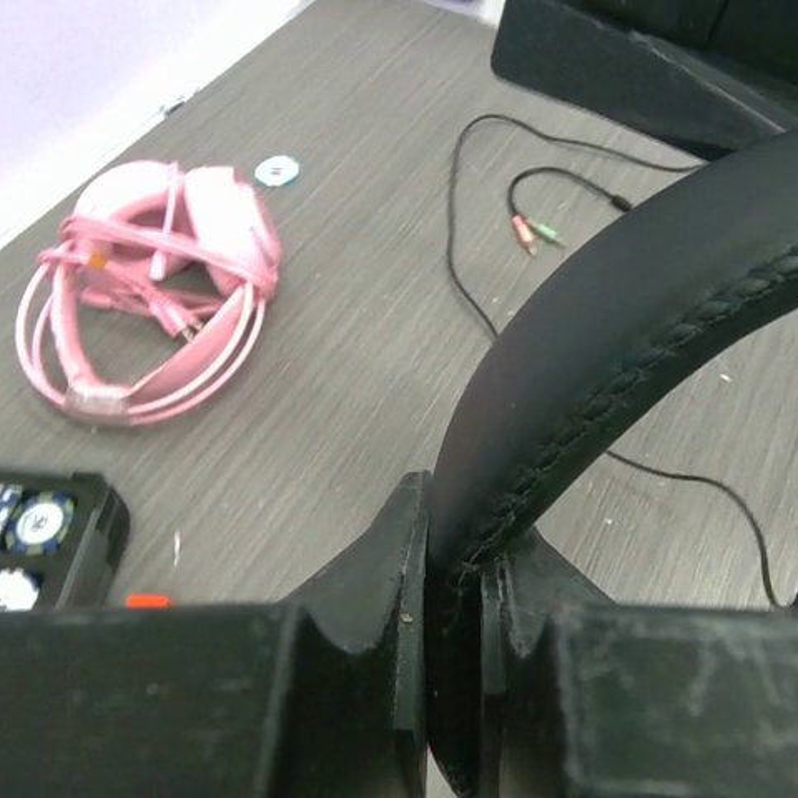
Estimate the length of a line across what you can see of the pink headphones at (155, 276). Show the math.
Actual size ≈ 20.1 cm
Edges: (97, 421), (200, 169)
Size in the image = √((200 − 97)² + (421 − 169)²) = 272 px
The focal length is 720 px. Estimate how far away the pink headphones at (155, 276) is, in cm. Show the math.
Depth = focal length × actual size / size in the image = 720 × 20.1 / 272 = 53.2 cm
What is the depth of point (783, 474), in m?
0.513
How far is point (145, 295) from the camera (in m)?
0.554
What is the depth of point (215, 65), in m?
0.790
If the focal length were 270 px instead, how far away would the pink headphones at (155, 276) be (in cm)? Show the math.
Depth = focal length × actual size / size in the image = 270 × 20.1 / 272 = 20.0 cm
